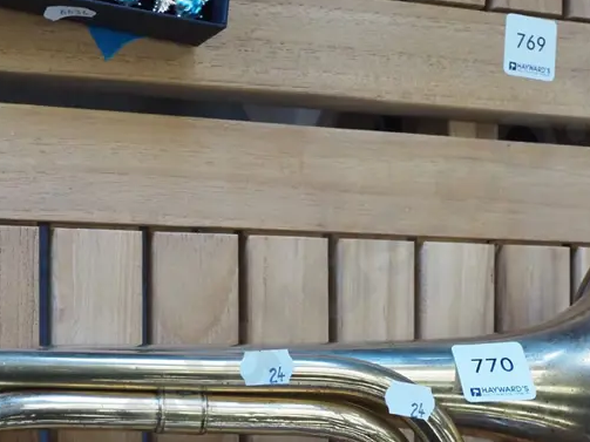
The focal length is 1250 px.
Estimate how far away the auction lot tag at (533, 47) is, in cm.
69.1
